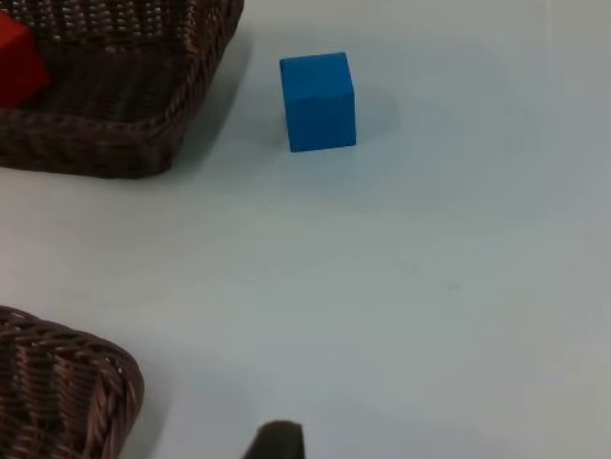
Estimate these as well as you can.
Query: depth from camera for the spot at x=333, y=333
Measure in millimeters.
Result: 470
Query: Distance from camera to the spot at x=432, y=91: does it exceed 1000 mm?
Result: No
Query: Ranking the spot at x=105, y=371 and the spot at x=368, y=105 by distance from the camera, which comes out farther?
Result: spot at x=368, y=105
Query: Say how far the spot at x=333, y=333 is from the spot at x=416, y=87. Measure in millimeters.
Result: 246
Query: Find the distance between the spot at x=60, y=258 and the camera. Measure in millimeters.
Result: 529
